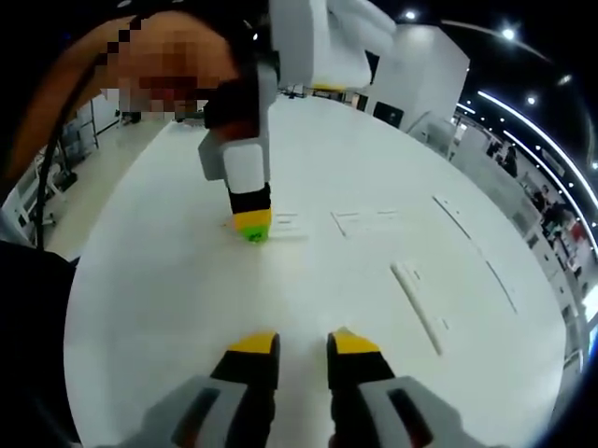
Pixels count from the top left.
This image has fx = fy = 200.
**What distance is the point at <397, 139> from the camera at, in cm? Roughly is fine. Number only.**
68

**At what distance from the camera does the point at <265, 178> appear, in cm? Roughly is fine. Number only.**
11

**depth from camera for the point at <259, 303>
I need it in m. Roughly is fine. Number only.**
0.14

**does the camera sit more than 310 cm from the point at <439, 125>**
No

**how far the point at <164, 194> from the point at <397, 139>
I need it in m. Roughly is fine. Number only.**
0.82

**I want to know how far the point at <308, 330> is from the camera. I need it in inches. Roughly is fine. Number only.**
5

